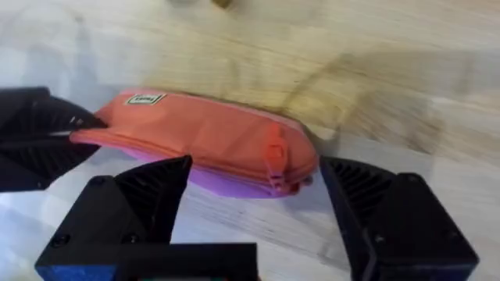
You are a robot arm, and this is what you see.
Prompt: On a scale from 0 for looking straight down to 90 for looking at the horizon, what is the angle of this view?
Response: 18 deg.

